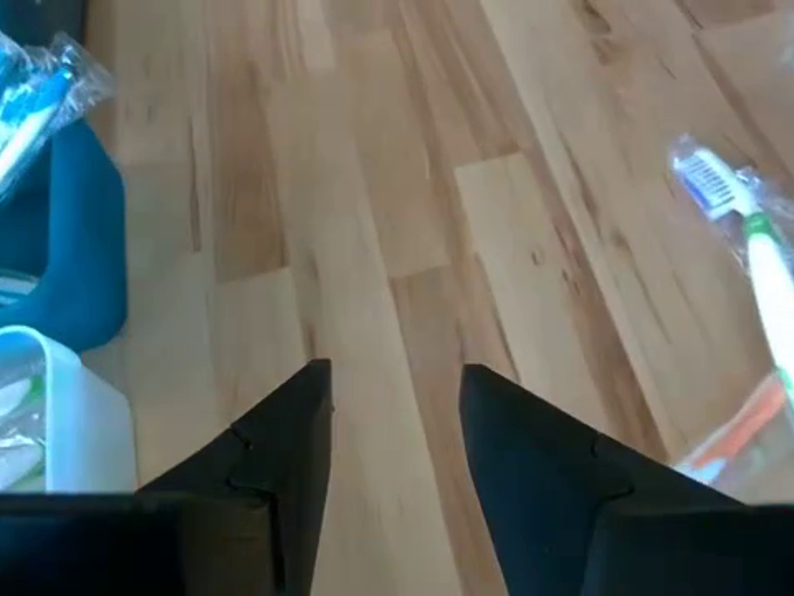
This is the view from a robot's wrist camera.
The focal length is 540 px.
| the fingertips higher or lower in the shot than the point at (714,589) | Higher |
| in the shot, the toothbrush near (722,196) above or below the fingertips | Above |
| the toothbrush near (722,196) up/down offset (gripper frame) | Up 0.021 metres |
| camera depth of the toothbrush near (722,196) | 0.228 metres |
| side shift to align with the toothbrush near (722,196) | Right 0.149 metres |
